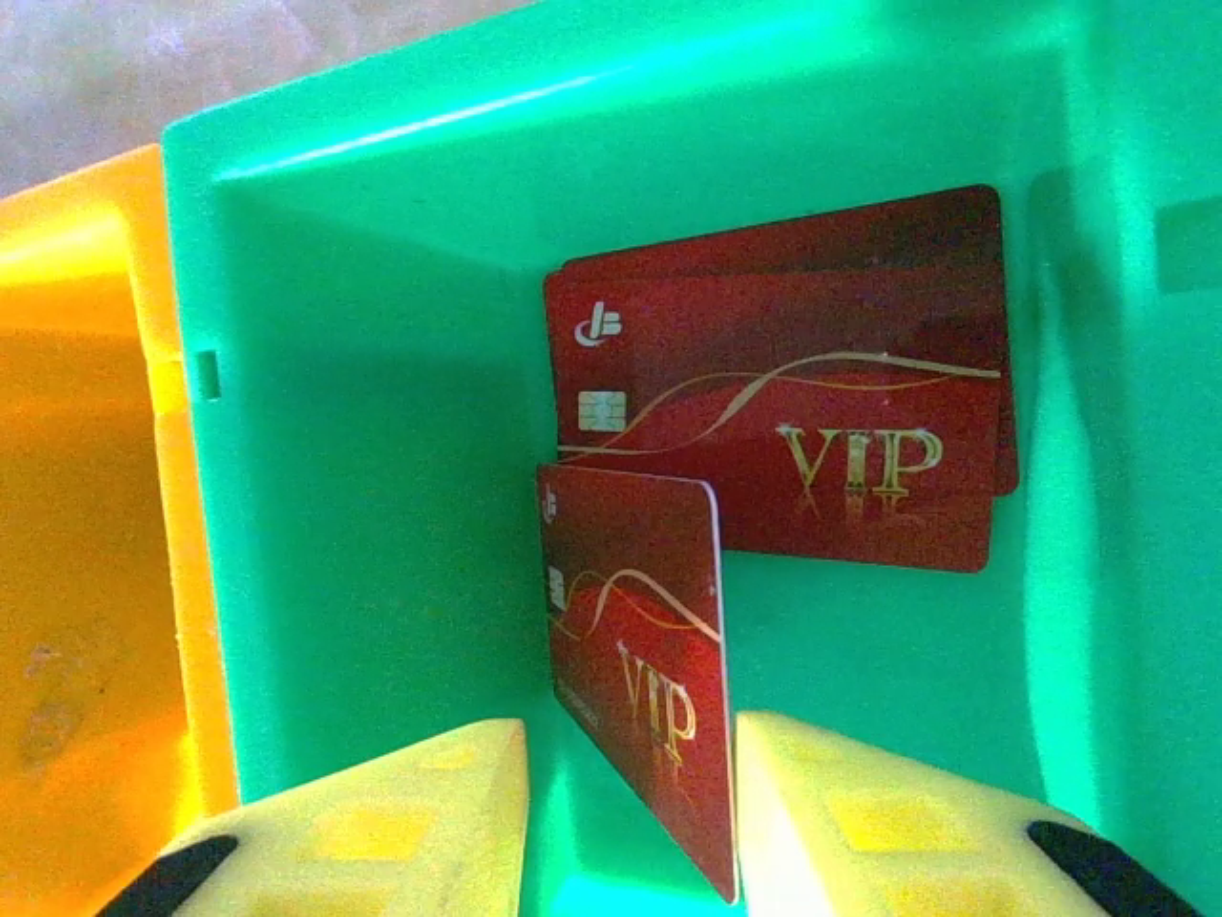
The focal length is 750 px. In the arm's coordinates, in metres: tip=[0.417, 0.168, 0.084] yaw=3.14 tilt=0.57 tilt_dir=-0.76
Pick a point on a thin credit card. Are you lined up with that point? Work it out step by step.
Thin credit card: pixel (829, 396)
Where the gripper would land: (690, 691)
Gap right in the image ≈ 0.014 m
Gap up in the image ≈ 0.045 m
Image right, in the arm's axes = (cos(yaw), sin(yaw)) = (cos(3.14), sin(3.14)) = (-1.000, 0.002)
Image up, in the arm's axes = (-sin(yaw), cos(yaw)) = (-0.002, -1.000)
Move = gap right · image right + gap up · image up = 0.014 · (-1.000, 0.002) + 0.045 · (-0.002, -1.000) = (-0.014, -0.045) m
Goal = tip + move = (0.417, 0.168) + (-0.014, -0.045) = (0.403, 0.123) m
Length of the move = √((-0.014)² + (-0.045)²) = 0.047 m
Lined up (within 0.02 m)? 0.047 ≥ 0.02, so no
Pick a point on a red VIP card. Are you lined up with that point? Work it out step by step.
Red VIP card: pixel (631, 539)
Where the gripper would land: (690, 691)
Gap right in the image ≈ -0.015 m
Gap up in the image ≈ 0.021 m
Image right, in the arm's axes = (cos(yaw), sin(yaw)) = (cos(3.14), sin(3.14)) = (-1.000, 0.002)
Image up, in the arm's axes = (-sin(yaw), cos(yaw)) = (-0.002, -1.000)
Move = gap right · image right + gap up · image up = -0.015 · (-1.000, 0.002) + 0.021 · (-0.002, -1.000) = (0.015, -0.021) m
Goal = tip + move = (0.417, 0.168) + (0.015, -0.021) = (0.432, 0.147) m
Length of the move = √(0.015² + (-0.021)²) = 0.026 m
Lined up (within 0.02 m)? 0.026 ≥ 0.02, so no
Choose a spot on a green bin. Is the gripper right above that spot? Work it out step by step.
Green bin: pixel (375, 211)
Where the gripper would land: (690, 691)
Gap right in the image ≈ -0.042 m
Gap up in the image ≈ 0.074 m
Image right, in the arm's axes = (cos(yaw), sin(yaw)) = (cos(3.14), sin(3.14)) = (-1.000, 0.002)
Image up, in the arm's axes = (-sin(yaw), cos(yaw)) = (-0.002, -1.000)
Move = gap right · image right + gap up · image up = -0.042 · (-1.000, 0.002) + 0.074 · (-0.002, -1.000) = (0.042, -0.074) m
Goal = tip + move = (0.417, 0.168) + (0.042, -0.074) = (0.459, 0.094) m
Length of the move = √(0.042² + (-0.074)²) = 0.085 m
Lined up (within 0.02 m)? 0.085 ≥ 0.02, so no
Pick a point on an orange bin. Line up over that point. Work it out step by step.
Orange bin: pixel (117, 749)
Where the gripper would land: (690, 691)
Gap right in the image ≈ -0.168 m
Gap up in the image ≈ -0.043 m
Image right, in the arm's axes = (cos(yaw), sin(yaw)) = (cos(3.14), sin(3.14)) = (-1.000, 0.002)
Image up, in the arm's axes = (-sin(yaw), cos(yaw)) = (-0.002, -1.000)
Move = gap right · image right + gap up · image up = -0.168 · (-1.000, 0.002) + (-0.043) · (-0.002, -1.000) = (0.168, 0.043) m
Goal = tip + move = (0.417, 0.168) + (0.168, 0.043) = (0.585, 0.211) m
Length of the move = √(0.168² + 0.043²) = 0.173 m
Lined up already (within 0.02 m)? 0.173 ≥ 0.02, so no
